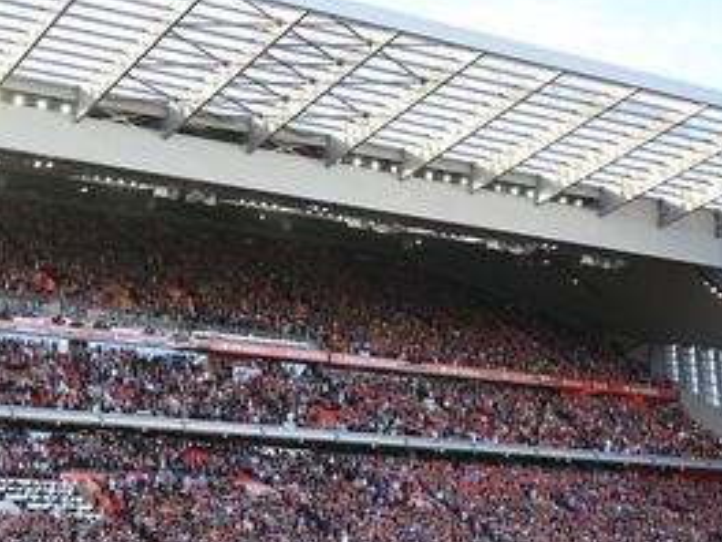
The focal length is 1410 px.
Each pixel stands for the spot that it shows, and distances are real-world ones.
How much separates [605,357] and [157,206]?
2332 centimetres

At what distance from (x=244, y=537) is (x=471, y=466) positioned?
574 inches

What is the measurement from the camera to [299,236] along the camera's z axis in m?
64.5

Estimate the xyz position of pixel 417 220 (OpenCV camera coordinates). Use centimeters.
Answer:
(208, -192, 5406)

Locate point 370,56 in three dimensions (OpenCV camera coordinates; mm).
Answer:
(273, -6399, 42286)

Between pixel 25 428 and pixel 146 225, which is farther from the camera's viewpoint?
pixel 146 225

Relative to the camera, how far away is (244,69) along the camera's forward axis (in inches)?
1682

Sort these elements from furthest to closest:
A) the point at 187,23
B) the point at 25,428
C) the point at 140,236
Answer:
1. the point at 140,236
2. the point at 25,428
3. the point at 187,23

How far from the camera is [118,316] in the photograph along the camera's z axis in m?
52.6

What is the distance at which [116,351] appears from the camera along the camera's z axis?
5161cm

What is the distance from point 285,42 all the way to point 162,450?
1597cm

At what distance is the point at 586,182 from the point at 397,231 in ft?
29.4

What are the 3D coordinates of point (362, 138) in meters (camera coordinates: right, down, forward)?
(0.03, -4.57, 48.89)

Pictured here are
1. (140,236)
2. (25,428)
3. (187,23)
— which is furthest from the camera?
(140,236)

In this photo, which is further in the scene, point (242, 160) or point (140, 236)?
point (140, 236)

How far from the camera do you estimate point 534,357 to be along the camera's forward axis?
6547cm

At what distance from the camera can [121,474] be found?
1834 inches

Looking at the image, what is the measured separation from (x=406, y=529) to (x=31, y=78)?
66.6 feet

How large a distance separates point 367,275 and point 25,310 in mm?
19315

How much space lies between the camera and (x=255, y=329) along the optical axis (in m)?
56.6

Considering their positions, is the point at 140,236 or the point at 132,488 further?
the point at 140,236

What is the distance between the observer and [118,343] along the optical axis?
5195 cm

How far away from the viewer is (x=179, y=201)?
59.4 metres
